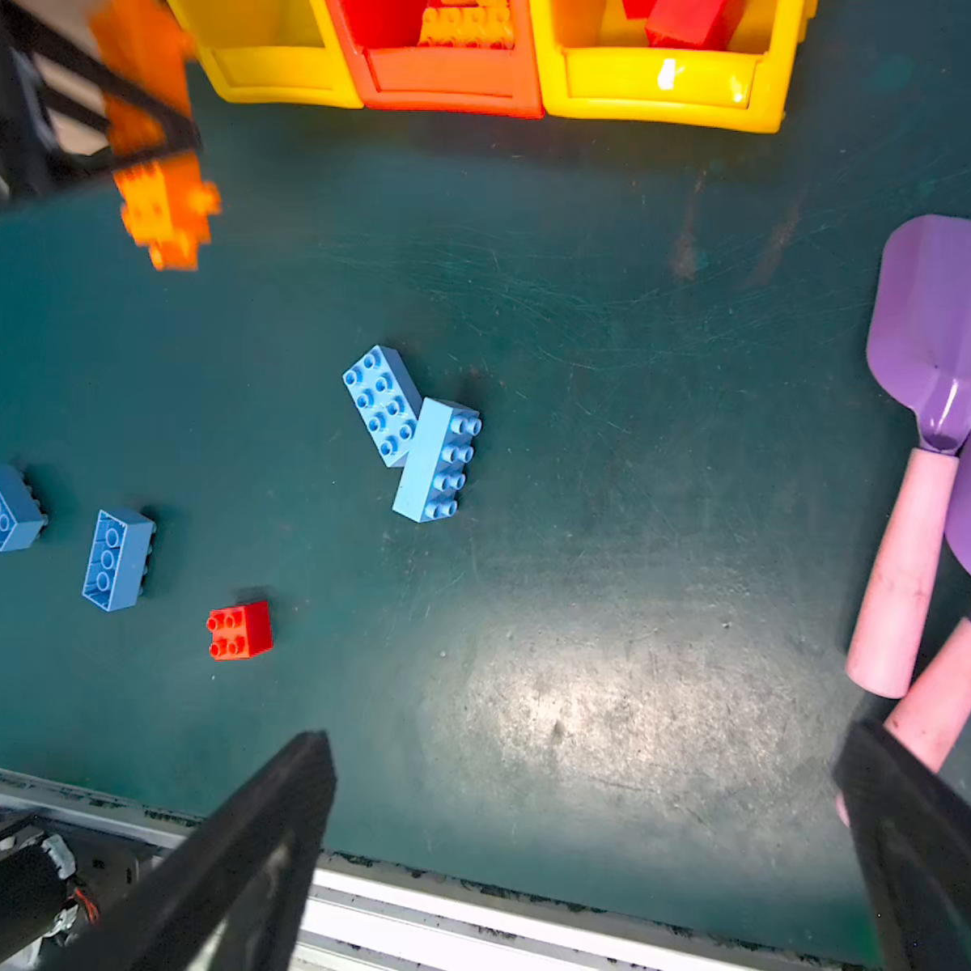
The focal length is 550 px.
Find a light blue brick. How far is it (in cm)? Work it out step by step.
Pixel: (431, 483)
Edge pixels: (420, 521), (455, 403)
Apparent size = √((455 − 420)² + (521 − 403)²) = 123 px
Real size ≈ 6.5 cm
Distance = focal length × real size / apparent size = 550 × 6.5 / 123 = 29.1 cm
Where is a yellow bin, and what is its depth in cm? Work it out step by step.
Pixel: (604, 75)
Edge pixels: (538, 66), (792, 66)
Apparent size = 792 − 538 = 254 px
Real size ≈ 11.8 cm
Distance = focal length × real size / apparent size = 550 × 11.8 / 254 = 25.6 cm
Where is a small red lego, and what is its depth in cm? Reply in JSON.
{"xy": [243, 625], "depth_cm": 36.4}
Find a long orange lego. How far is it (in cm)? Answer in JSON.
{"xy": [146, 45], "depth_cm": 24.0}
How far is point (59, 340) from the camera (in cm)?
46.0
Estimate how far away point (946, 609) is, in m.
0.247
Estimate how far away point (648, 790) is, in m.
0.292
